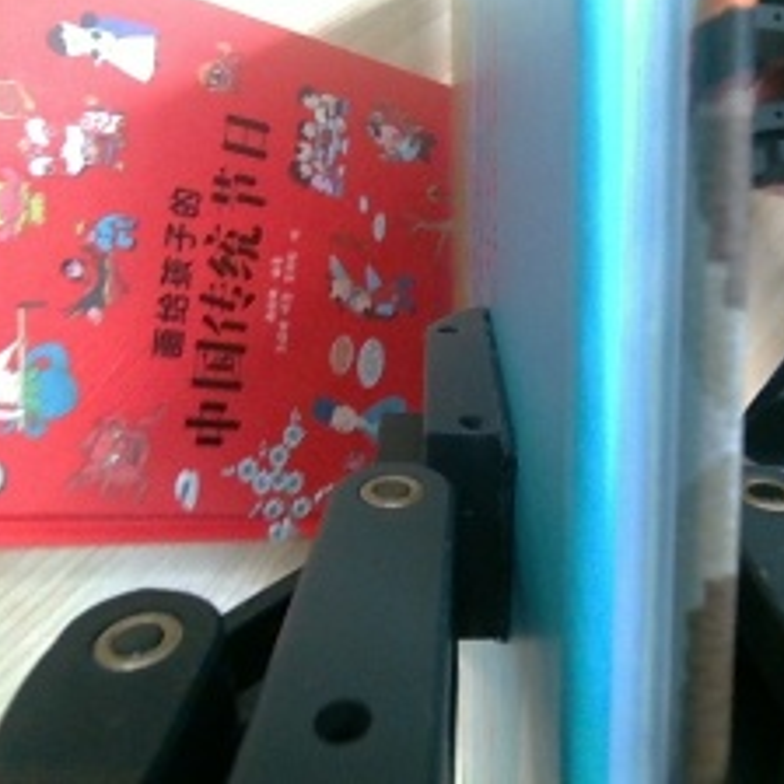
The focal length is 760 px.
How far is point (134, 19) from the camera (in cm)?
23.9
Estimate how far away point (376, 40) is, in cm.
29.0
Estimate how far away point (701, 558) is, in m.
0.057
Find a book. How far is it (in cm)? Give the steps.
Pixel: (173, 285)
Edge pixels: (140, 541), (205, 3)
Size in pixels = √((205 - 140)² + (541 - 3)²) = 542 px
Real size ≈ 17.6 cm
Distance = focal length · real size / size in pixels = 760 · 17.6 / 542 = 24.7 cm
